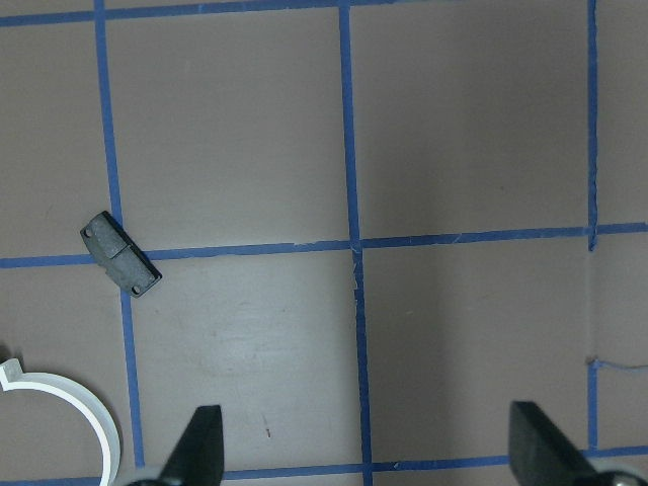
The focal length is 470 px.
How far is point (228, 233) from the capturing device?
478 mm

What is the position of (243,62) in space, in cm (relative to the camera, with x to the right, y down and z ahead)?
(-8.2, -18.1, 46.4)

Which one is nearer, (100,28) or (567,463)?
(567,463)

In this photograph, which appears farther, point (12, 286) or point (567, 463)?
point (12, 286)

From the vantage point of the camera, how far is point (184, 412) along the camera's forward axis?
0.492 meters

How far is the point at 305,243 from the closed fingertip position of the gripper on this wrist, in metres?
0.326

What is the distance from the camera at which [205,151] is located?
47.1cm

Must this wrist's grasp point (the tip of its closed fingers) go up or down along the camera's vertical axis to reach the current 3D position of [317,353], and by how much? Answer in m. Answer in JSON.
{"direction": "down", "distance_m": 0.056}

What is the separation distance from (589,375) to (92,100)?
581 millimetres

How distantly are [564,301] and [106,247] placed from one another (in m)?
0.468

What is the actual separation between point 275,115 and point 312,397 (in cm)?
29.1

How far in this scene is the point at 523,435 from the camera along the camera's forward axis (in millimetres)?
135

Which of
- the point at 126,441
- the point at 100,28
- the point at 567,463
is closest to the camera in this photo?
the point at 567,463

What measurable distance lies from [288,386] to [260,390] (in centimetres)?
2.9

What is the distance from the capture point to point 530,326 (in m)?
0.486

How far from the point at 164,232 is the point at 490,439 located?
0.403 meters

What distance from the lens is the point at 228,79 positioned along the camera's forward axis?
18.33 inches

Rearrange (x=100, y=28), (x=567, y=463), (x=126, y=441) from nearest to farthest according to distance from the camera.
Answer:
(x=567, y=463) → (x=100, y=28) → (x=126, y=441)

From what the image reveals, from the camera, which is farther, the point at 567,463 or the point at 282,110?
the point at 282,110

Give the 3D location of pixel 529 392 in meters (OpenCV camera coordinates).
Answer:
(0.212, 0.155, 0.492)

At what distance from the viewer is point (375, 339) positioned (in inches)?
19.17

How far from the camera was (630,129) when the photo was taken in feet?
1.545

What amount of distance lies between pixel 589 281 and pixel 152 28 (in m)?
0.509

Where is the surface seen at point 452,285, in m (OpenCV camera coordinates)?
(0.129, 0.041, 0.483)

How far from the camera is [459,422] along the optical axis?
0.494m

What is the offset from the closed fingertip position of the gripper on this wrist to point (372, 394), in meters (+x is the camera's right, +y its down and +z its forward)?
(0.035, 0.099, 0.331)

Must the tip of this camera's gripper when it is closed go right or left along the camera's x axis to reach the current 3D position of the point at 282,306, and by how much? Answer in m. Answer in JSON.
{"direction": "left", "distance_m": 0.057}
